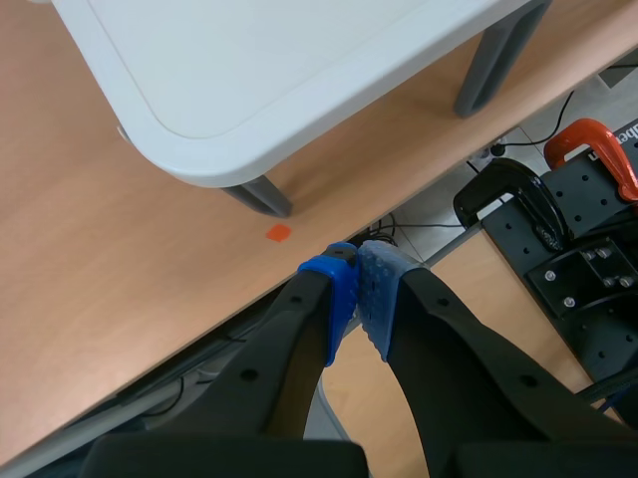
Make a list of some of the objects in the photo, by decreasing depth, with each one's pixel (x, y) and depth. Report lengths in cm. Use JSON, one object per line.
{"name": "black clamp", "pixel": [501, 176], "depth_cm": 41.8}
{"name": "red clamp", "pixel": [589, 131], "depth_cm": 39.5}
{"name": "black perforated metal plate", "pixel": [601, 338], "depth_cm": 38.2}
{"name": "white plastic step stool", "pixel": [215, 94], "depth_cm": 23.1}

